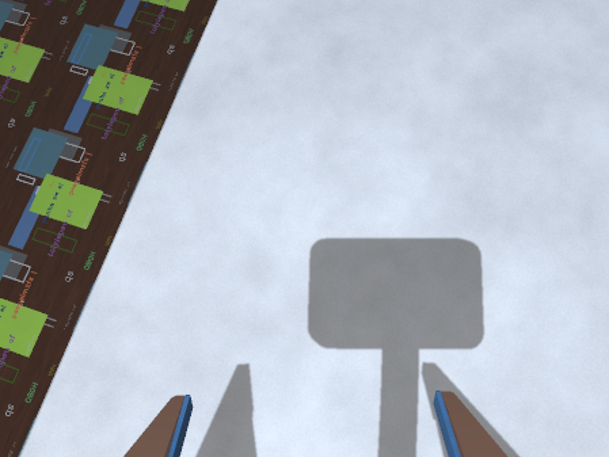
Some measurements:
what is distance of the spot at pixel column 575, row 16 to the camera Looks like 0.251 meters.
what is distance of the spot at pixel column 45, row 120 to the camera Looks like 1.109 meters.
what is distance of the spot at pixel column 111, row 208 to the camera Looks like 1.033 meters.
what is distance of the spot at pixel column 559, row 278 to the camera Looks like 0.213 meters.
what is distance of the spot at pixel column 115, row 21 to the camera Looks like 1.169 meters.
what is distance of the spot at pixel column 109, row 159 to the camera Looks like 1.067 meters.
